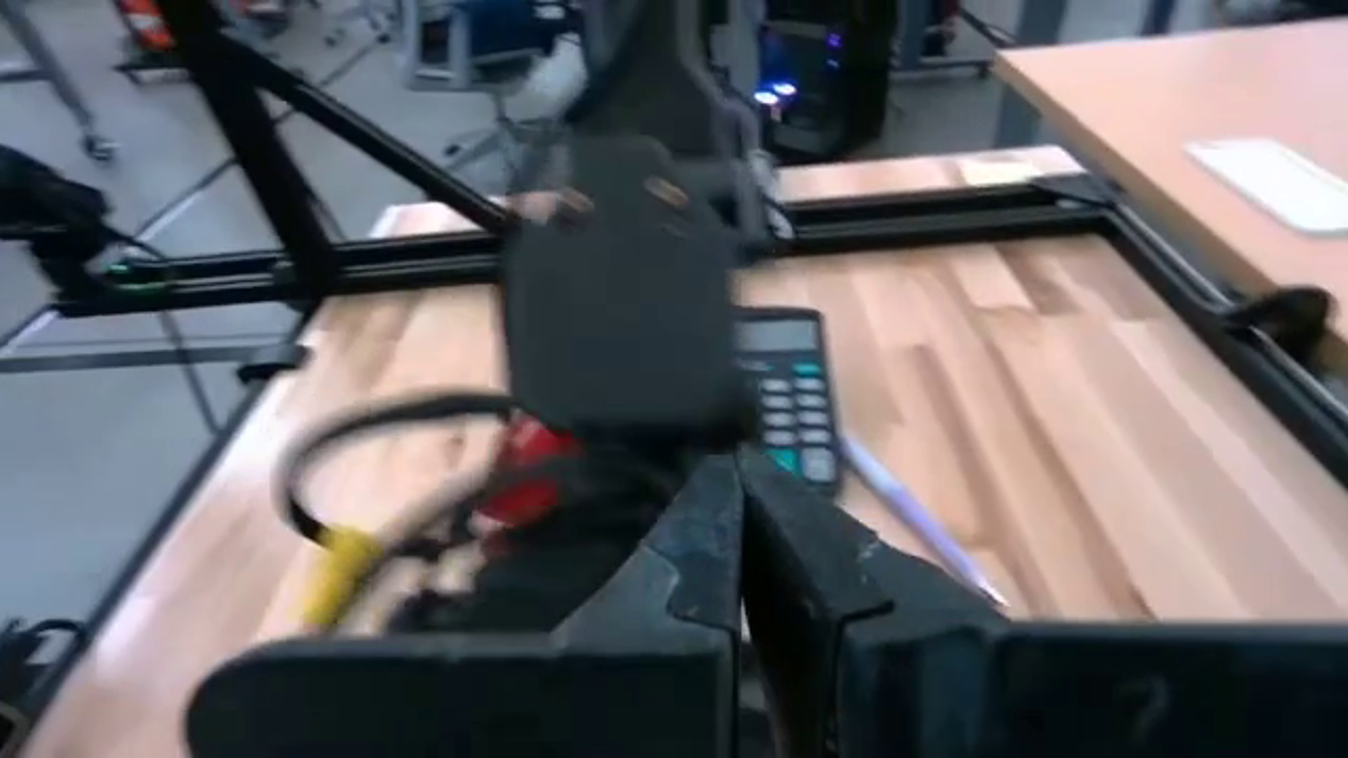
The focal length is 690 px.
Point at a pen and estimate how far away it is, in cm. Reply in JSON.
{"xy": [896, 495], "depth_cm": 40.8}
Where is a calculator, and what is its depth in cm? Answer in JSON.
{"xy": [784, 358], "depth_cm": 47.7}
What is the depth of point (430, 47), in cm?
243.0
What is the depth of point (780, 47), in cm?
257.7
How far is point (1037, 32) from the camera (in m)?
1.96
